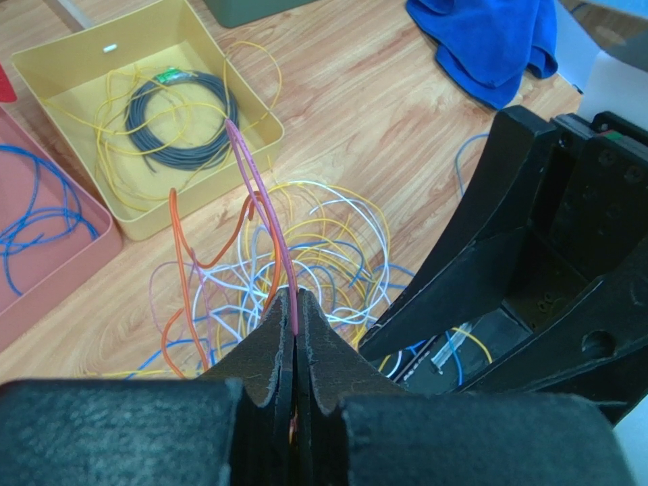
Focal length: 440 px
Q1. Based on this photo, what's the distance between the pink tray @ (33, 293) and point (418, 366), in millimetres? A rough figure will do. Number only.
A1. 357

Q2. Could you estimate how far the pink tray @ (33, 293) is from the camera, in millimetres? A rough figure will do. Number only.
A2. 336

Q3. Which of these is closer to the viewer: point (549, 100) or the black coil @ (180, 121)?
A3. black coil @ (180, 121)

